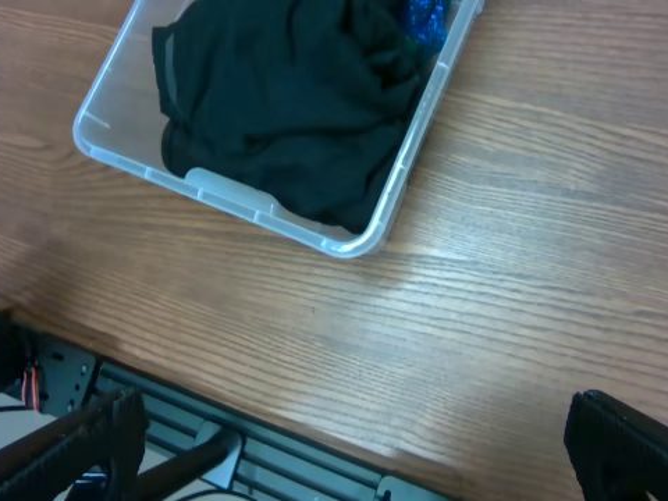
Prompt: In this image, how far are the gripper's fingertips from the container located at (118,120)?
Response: About 39.7 cm from the container located at (118,120).

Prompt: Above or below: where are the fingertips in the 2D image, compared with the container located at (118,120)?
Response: In the 2D image, the fingertips are below the container located at (118,120).

